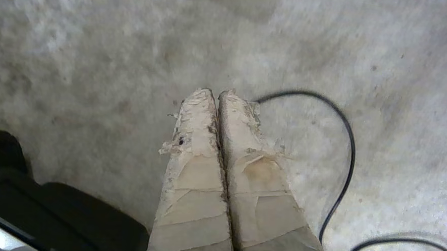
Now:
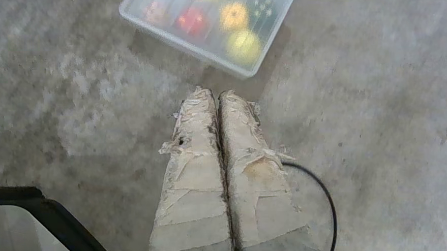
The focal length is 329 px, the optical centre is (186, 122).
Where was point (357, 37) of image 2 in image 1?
out of view
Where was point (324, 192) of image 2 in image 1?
[345, 125]
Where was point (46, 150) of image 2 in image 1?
[4, 80]
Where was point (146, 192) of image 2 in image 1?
[133, 127]
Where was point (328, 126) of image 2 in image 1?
[363, 44]
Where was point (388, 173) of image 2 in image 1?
[426, 102]
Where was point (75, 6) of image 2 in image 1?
out of view
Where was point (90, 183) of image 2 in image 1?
[65, 118]
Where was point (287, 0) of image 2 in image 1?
out of view
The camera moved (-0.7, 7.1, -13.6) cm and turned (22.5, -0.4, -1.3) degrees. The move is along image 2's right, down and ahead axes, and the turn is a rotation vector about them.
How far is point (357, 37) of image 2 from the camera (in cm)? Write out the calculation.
In image 1: out of view, so can't triangulate
Estimated depth ≈ 61.6 cm
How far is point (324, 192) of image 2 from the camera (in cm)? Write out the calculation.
In image 1: (345, 125)
Lens distortion: small
Corrected for the turn = (345, 125) rotated by (-22.5, 0.4, 1.3) degrees = (361, 266)
Parallax in y = 266 - 192 = 74 px
Pixels from centre = 266 - 122 = 144 px
Depth = (focal length × move down - pixels from centre × move ahead) / parallax = (329 × 7.1 - 144 × (-13.6)) / 74 = (2335.9 - (-1958.4)) / 74 = 4294.3 / 74 = 58.0 cm
